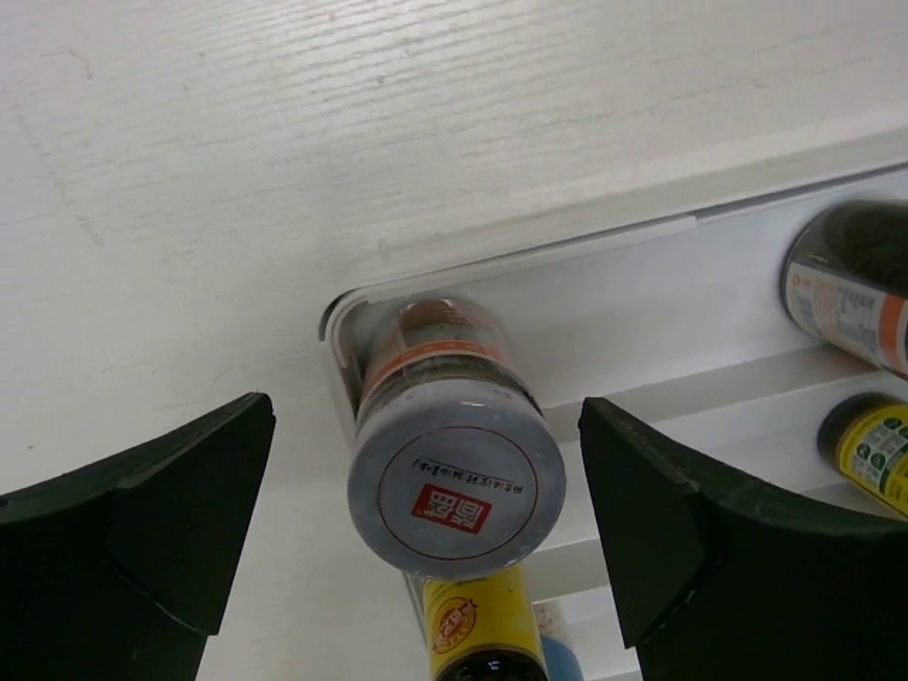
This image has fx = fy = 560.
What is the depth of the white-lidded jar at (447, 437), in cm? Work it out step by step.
Real size: about 5.6 cm
Opposite edges: (357, 426), (560, 453)
Size in the image = sqrt((560 - 357)^2 + (453 - 426)^2) = 205 px
Depth = focal length * real size / size in the image = 560 * 5.6 / 205 = 15.3 cm
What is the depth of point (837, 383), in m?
0.255
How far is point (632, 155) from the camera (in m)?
0.224
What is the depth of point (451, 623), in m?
0.179
